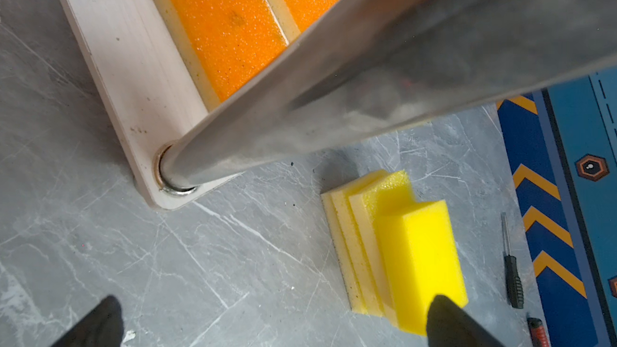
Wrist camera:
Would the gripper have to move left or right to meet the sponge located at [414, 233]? Right.
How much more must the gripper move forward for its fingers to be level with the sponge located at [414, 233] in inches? About 5.3 in.
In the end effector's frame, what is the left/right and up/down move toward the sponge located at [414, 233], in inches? 4.4 in right and 3.8 in down.
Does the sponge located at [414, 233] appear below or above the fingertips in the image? Above.
